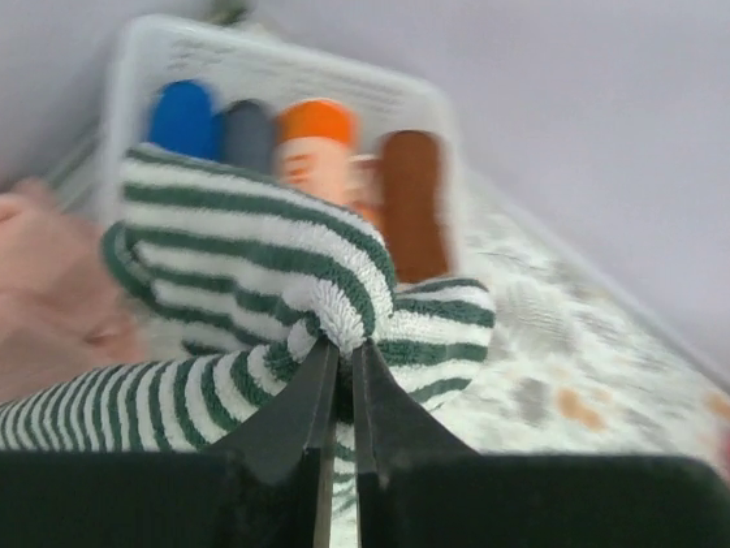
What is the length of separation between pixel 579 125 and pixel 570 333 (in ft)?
0.913

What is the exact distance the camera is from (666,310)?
32.17 inches

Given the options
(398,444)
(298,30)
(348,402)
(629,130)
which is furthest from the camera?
(298,30)

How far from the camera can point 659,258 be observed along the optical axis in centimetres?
74.6

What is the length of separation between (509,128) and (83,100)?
1.550 ft

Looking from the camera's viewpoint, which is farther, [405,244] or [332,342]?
[405,244]

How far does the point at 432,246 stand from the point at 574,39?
0.832ft

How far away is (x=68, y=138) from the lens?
54.9cm

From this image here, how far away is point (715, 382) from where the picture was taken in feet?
2.817

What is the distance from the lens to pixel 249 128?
1.837 feet

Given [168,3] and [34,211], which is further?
[168,3]

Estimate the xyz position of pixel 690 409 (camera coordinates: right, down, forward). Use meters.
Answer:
(0.473, 0.197, 0.817)

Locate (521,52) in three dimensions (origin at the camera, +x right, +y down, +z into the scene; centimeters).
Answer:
(16.7, -23.7, 59.9)

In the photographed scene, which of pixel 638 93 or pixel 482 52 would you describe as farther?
pixel 482 52

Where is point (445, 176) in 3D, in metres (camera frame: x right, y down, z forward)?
(0.086, -0.104, 0.600)

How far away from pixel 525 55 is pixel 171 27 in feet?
1.189

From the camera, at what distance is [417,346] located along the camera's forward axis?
154 millimetres

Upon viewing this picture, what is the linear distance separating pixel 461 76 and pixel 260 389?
0.586 meters

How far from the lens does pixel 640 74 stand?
0.562m

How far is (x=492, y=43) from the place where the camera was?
0.605 meters

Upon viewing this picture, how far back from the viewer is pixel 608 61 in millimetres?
567

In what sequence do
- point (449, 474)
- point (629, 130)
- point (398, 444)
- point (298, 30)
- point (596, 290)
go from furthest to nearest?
point (596, 290) > point (298, 30) > point (629, 130) > point (398, 444) > point (449, 474)

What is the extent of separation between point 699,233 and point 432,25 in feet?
1.340
